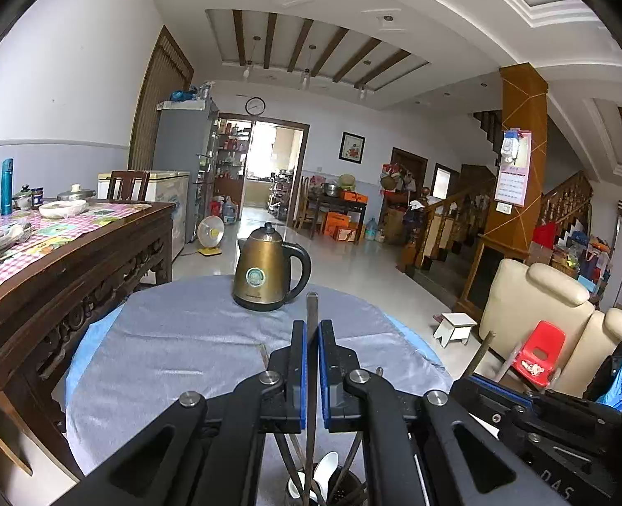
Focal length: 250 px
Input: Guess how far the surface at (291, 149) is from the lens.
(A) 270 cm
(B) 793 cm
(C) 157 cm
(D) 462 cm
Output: (D)
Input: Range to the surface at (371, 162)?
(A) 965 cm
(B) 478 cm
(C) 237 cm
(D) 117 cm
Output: (B)
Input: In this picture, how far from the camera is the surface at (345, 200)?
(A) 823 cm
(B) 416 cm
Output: (B)
